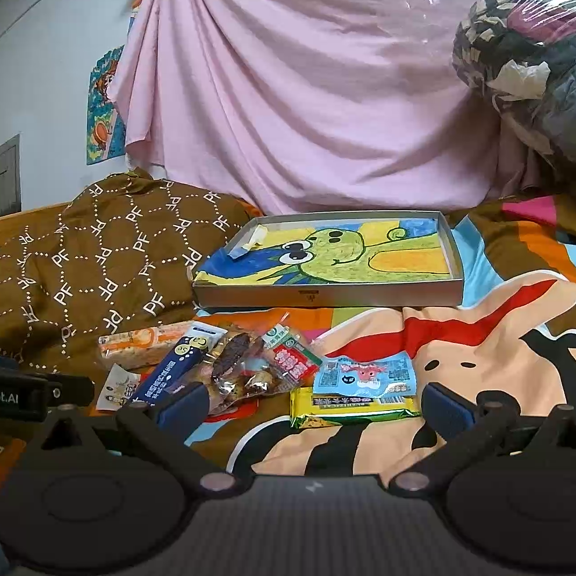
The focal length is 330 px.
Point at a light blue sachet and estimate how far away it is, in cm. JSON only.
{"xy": [364, 375], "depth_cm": 29.2}
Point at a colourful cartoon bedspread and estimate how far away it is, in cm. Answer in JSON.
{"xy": [514, 352], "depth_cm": 24.7}
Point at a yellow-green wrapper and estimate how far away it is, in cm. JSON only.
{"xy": [353, 408], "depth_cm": 26.3}
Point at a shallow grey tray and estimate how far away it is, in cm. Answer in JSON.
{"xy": [331, 301], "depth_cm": 39.8}
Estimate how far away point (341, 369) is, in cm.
30.0
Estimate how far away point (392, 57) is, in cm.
55.3
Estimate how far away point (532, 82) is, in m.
0.325
